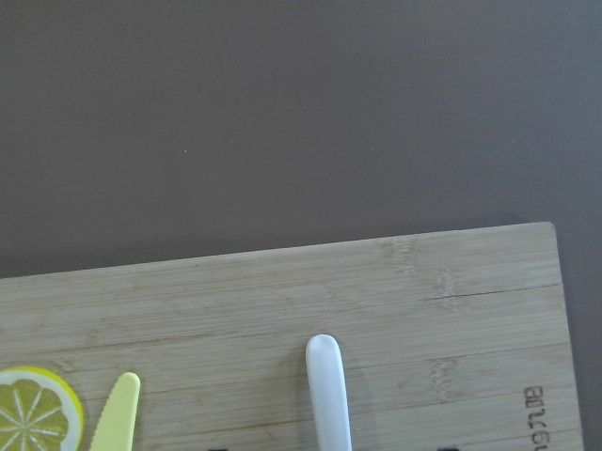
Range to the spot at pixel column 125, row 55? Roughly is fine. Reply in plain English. Measured from the camera, the spot at pixel column 125, row 55 is 24 cm away.
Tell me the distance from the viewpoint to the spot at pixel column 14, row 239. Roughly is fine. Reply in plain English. The depth at the spot at pixel column 14, row 239 is 23 cm.
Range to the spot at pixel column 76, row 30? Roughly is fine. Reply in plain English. From the viewpoint of this photo, the spot at pixel column 76, row 30 is 23 cm away.
